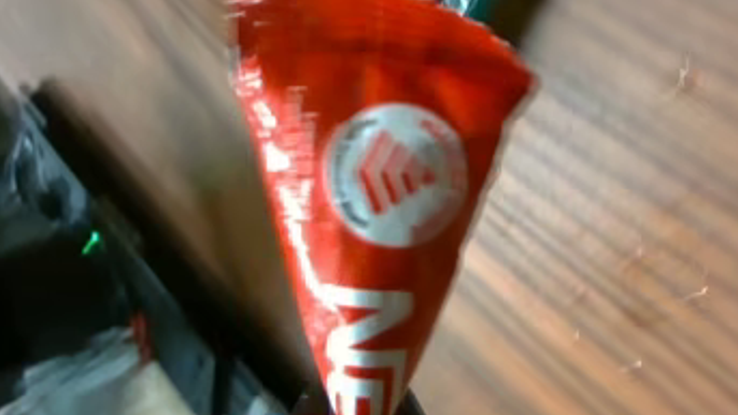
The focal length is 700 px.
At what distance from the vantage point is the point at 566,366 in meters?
0.201

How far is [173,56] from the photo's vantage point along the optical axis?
1.011 ft

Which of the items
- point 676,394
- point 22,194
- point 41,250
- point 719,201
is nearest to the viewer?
point 719,201

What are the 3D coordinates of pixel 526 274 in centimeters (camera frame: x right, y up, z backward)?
(4.5, -1.9, -20.1)

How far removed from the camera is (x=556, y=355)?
0.203 metres

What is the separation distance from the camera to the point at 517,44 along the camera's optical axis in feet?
0.578

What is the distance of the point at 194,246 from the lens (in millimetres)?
354

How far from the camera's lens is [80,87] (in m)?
0.398

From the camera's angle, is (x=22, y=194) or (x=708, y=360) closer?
(x=708, y=360)

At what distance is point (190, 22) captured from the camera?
0.288 meters

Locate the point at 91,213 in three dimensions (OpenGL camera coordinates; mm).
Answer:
(-149, -3, -373)

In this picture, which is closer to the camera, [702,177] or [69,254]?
[702,177]

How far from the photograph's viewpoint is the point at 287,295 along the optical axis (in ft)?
0.994

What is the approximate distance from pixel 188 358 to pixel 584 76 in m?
0.238

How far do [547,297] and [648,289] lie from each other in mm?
31

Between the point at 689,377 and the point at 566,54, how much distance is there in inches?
3.33

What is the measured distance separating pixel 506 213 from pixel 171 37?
182 mm

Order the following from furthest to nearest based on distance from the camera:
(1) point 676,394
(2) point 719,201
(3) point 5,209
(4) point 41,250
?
(3) point 5,209 > (4) point 41,250 > (1) point 676,394 > (2) point 719,201

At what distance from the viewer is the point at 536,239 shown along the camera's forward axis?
0.193 metres

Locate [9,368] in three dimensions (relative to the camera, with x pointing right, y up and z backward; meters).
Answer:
(-0.165, -0.074, -0.322)

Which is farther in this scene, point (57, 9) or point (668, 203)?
point (57, 9)

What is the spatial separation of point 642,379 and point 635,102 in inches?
2.90

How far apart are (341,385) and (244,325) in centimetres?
27.8
